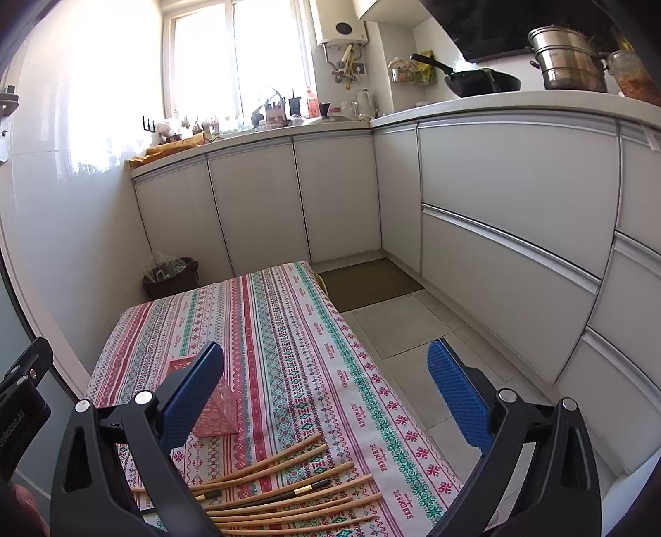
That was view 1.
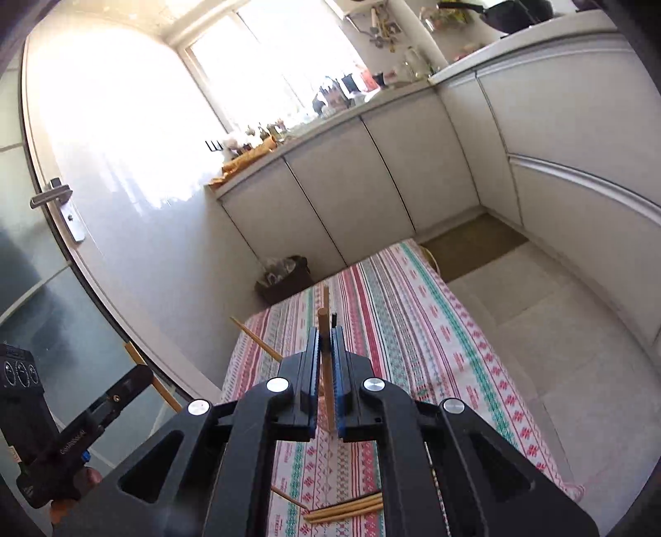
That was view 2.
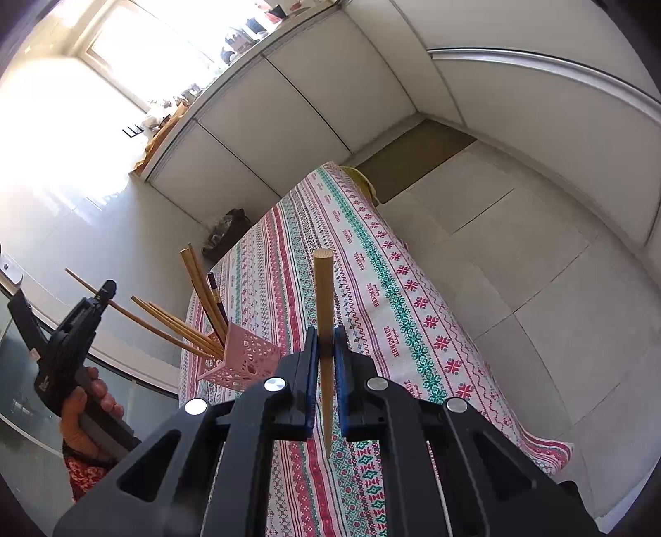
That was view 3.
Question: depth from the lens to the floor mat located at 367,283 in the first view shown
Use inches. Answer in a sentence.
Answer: The depth of the floor mat located at 367,283 in the first view shown is 48.1 inches.

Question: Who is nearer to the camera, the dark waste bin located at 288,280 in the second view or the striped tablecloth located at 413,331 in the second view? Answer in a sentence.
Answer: Looking at the dark waste bin located at 288,280 in the second view and the striped tablecloth located at 413,331 in the second view, the camera sits closer to the striped tablecloth.

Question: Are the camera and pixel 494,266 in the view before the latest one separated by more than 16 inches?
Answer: Yes

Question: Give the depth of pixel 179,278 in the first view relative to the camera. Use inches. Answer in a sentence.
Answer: The estimated depth of pixel 179,278 in the first view from the camera is 35.9 inches.

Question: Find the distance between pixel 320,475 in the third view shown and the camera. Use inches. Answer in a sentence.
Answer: Along the camera's viewing axis, pixel 320,475 in the third view shown is 8.7 inches out.

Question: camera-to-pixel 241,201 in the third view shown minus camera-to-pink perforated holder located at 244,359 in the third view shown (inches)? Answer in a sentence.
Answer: Pixel 241,201 in the third view shown is more remote from the camera than the pink perforated holder located at 244,359 in the third view shown by 33.6 inches.

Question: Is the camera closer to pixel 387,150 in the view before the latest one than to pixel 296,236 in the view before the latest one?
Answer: Yes

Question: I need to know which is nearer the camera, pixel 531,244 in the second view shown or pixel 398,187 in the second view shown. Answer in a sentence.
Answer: Out of pixel 531,244 in the second view shown and pixel 398,187 in the second view shown, closest to the camera is pixel 531,244 in the second view shown.

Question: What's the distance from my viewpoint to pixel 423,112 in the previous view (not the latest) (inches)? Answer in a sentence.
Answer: The image puts pixel 423,112 in the previous view (not the latest) at a depth of 36.6 inches.

